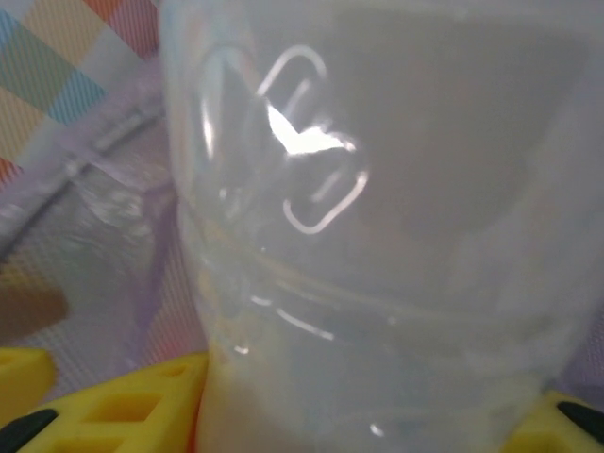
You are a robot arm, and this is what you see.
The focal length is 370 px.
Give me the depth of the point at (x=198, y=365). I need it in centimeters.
8.0cm
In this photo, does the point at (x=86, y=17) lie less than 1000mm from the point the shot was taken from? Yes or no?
yes
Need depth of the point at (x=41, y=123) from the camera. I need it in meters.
0.560m
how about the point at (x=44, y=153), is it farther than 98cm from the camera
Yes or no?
no
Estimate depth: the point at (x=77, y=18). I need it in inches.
21.7in
